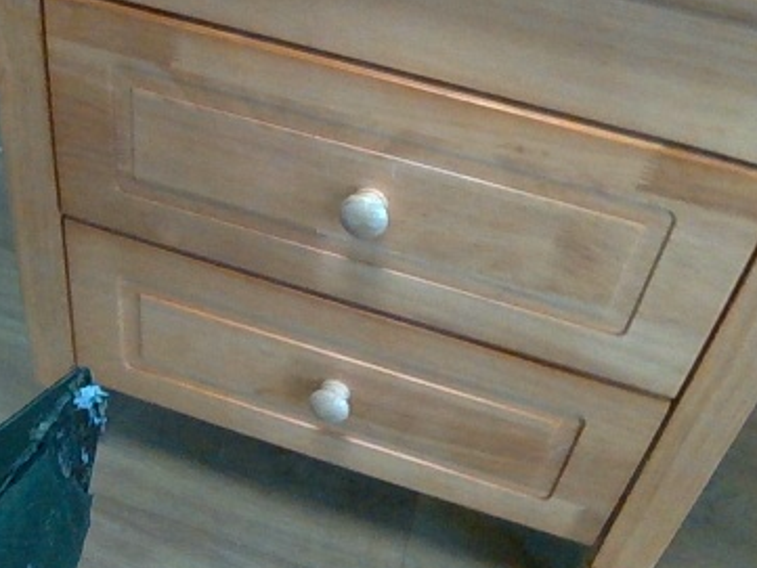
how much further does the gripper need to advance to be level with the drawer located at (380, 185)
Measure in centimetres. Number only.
30.2
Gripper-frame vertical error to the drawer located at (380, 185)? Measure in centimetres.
down 13.8
